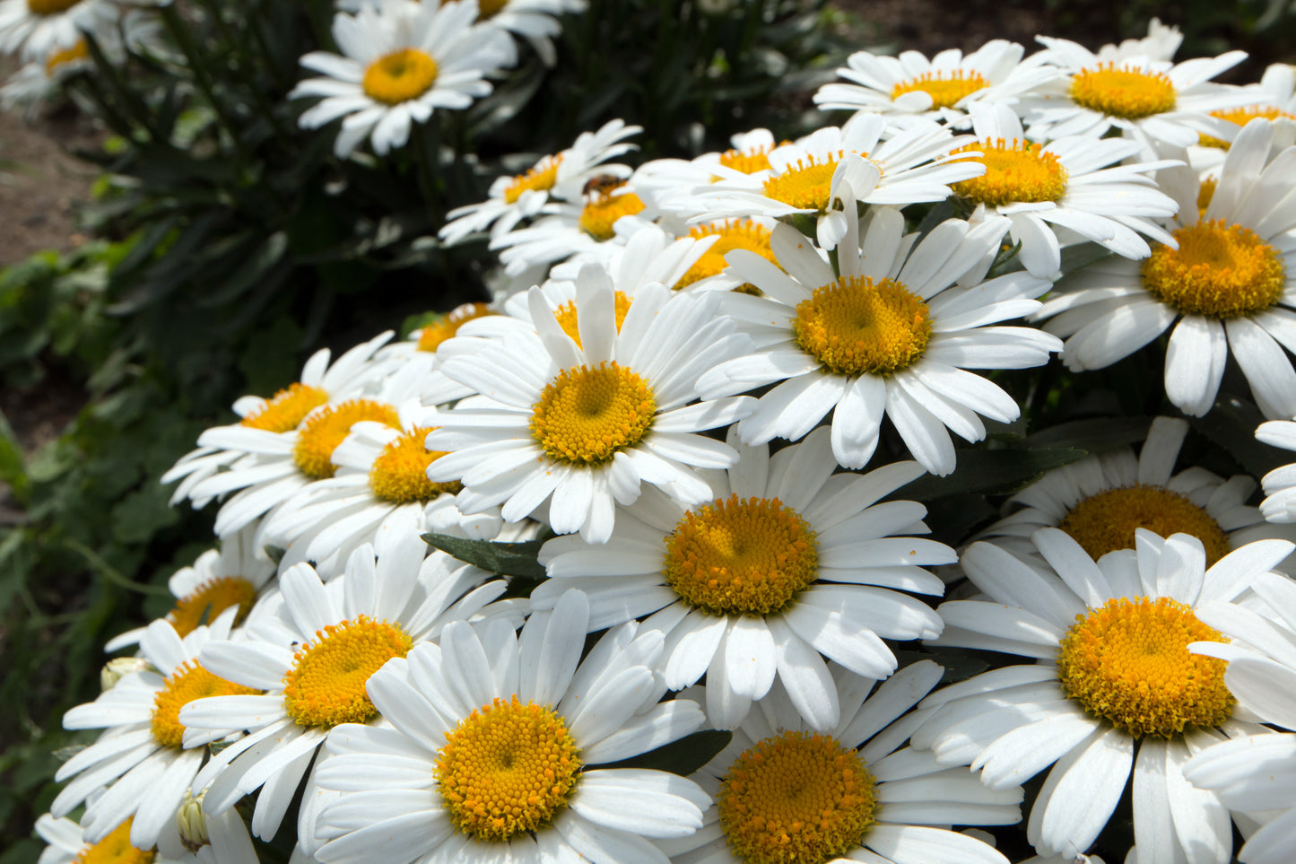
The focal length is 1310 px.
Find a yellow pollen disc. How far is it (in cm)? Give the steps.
Pixel: (1144, 667)
Edges: (1063, 639), (1232, 700)
Apparent size = sqrt((1232 - 1063)**2 + (700 - 639)**2) = 180 px
True size ~ 3.1 cm
Depth = focal length * true size / apparent size = 1310 * 3.1 / 180 = 22.6 cm
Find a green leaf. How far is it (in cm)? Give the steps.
Pixel: (492, 554)
Edges: (424, 540), (543, 567)
Apparent size = sqrt((543 - 424)**2 + (567 - 540)**2) = 122 px
True size ~ 2.3 cm
Depth = focal length * true size / apparent size = 1310 * 2.3 / 122 = 24.7 cm
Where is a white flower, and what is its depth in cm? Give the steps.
Pixel: (765, 578)
Edges: (532, 593), (955, 558)
Apparent size = sqrt((955 - 532)**2 + (593 - 558)**2) = 424 px
True size ~ 7.6 cm
Depth = focal length * true size / apparent size = 1310 * 7.6 / 424 = 23.5 cm
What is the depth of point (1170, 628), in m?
0.232
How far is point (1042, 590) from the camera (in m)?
0.243
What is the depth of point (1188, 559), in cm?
24.2
